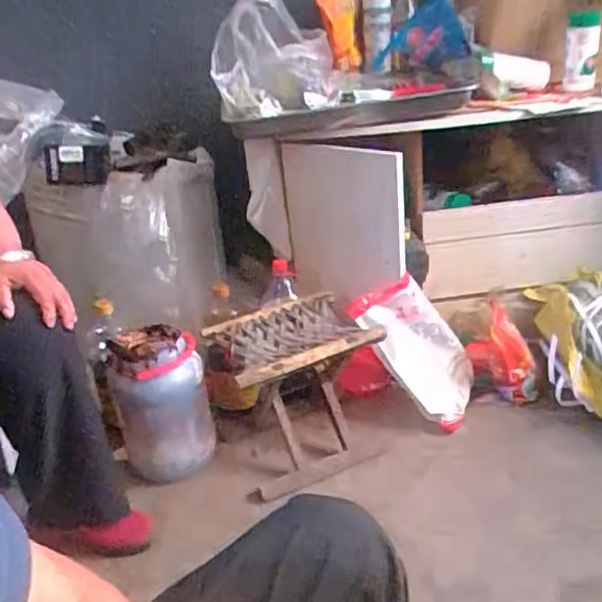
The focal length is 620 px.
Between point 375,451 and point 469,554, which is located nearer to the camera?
point 469,554

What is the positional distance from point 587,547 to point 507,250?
656mm

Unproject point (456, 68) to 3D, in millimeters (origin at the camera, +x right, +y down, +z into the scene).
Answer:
(318, -477, 1274)

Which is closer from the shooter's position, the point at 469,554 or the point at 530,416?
the point at 469,554

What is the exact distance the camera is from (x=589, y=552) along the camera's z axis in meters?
0.932

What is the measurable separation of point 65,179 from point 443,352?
84.1 cm

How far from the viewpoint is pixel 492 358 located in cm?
128.3

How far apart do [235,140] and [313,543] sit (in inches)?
37.99

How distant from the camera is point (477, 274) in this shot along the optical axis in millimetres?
1441

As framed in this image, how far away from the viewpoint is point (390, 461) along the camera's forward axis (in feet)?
3.765

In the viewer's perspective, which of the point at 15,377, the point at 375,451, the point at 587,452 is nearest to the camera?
the point at 15,377

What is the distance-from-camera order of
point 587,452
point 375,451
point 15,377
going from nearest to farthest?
point 15,377
point 587,452
point 375,451

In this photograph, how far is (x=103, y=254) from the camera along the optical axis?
1.305 m

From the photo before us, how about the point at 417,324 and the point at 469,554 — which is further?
the point at 417,324

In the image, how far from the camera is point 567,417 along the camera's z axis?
3.980 feet

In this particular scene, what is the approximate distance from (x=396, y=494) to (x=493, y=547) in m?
0.172

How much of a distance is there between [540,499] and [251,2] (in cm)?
98.6

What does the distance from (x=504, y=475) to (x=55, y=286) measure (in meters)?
0.759

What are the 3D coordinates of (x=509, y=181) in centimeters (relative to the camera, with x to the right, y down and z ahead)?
(47.0, -26.9, 140.2)

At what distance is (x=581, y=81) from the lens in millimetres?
1277

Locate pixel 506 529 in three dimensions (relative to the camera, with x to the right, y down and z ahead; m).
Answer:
(0.317, 0.352, 0.961)

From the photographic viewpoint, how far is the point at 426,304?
47.95 inches

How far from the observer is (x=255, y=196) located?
1259mm
